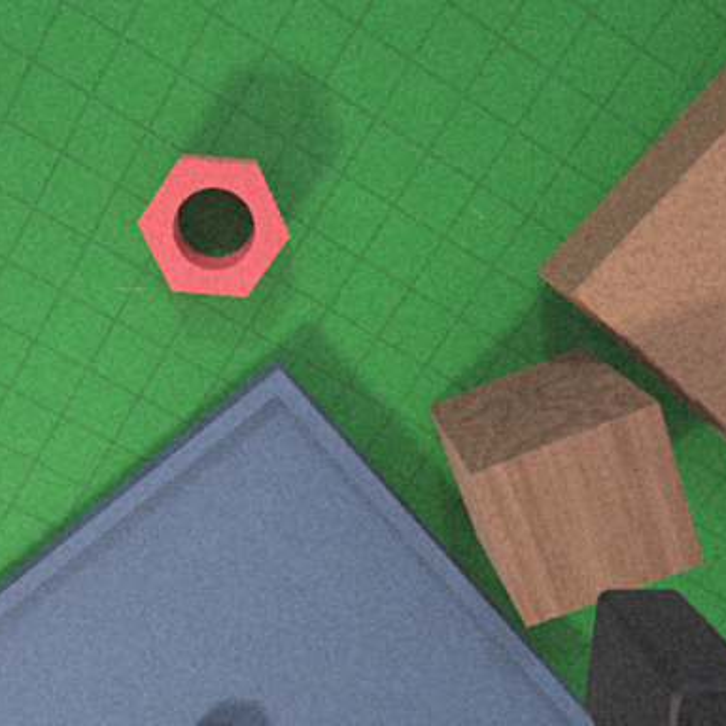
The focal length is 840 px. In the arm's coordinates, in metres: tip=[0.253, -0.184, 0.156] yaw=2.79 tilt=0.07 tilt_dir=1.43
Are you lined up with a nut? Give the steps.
Nut: pixel (203, 267)
Going straight down, the gripper lands at: (203, 340)
Offset right in the image ~ 0.001 m
Offset up in the image ~ 0.024 m
Image right, in the arm's axes = (cos(yaw), sin(yaw)) = (cos(2.79), sin(2.79)) = (-0.939, 0.344)
Image up, in the arm's axes = (-sin(yaw), cos(yaw)) = (-0.344, -0.939)
Move = offset right * image right + offset up * image up = 0.001 * (-0.939, 0.344) + 0.024 * (-0.344, -0.939) = (-0.009, -0.022) m
Target = tip + move = (0.253, -0.184) + (-0.009, -0.022) = (0.244, -0.206) m
Length of the move = sqrt((-0.009)**2 + (-0.022)**2) = 0.024 m
Lined up (within 0.02 m)? 0.024 >= 0.02, so no
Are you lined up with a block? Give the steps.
Block: pixel (568, 483)
Going straight down, the gripper lands at: (203, 340)
Offset right in the image ~ 0.086 m
Offset up in the image ~ -0.021 m
Image right, in the arm's axes = (cos(yaw), sin(yaw)) = (cos(2.79), sin(2.79)) = (-0.939, 0.344)
Image up, in the arm's axes = (-sin(yaw), cos(yaw)) = (-0.344, -0.939)
Move = offset right * image right + offset up * image up = 0.086 * (-0.939, 0.344) + (-0.021) * (-0.344, -0.939) = (-0.074, 0.049) m
Target = tip + move = (0.253, -0.184) + (-0.074, 0.049) = (0.179, -0.135) m
Length of the move = sqrt((-0.074)**2 + 0.049**2) = 0.089 m
Lined up (within 0.02 m)? 0.089 >= 0.02, so no
